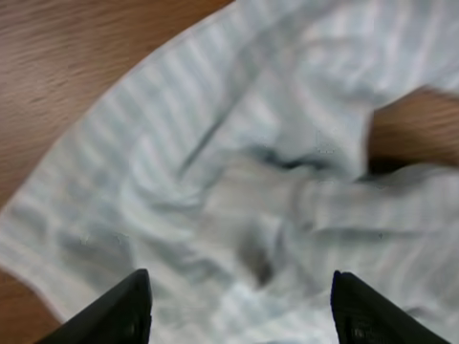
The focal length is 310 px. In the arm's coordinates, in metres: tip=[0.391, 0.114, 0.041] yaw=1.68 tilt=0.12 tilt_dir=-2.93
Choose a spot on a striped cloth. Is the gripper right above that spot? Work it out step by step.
Striped cloth: at (263, 87)
Spot straight below the gripper: (250, 216)
Offset right in the image ~ 0.005 m
Offset up in the image ~ 0.056 m
Image right, in the arm's axes = (cos(yaw), sin(yaw)) = (cos(1.68), sin(1.68)) = (-0.109, 0.994)
Image up, in the arm's axes = (-sin(yaw), cos(yaw)) = (-0.994, -0.109)
Move = offset right * image right + offset up * image up = 0.005 * (-0.109, 0.994) + 0.056 * (-0.994, -0.109) = (-0.056, -0.001) m
Goal = tip + move = (0.391, 0.114) + (-0.056, -0.001) = (0.335, 0.113) m
Distance to move = sqrt((-0.056)**2 + (-0.001)**2) = 0.056 m
Lined up (within 0.02 m)? 0.056 >= 0.02, so no
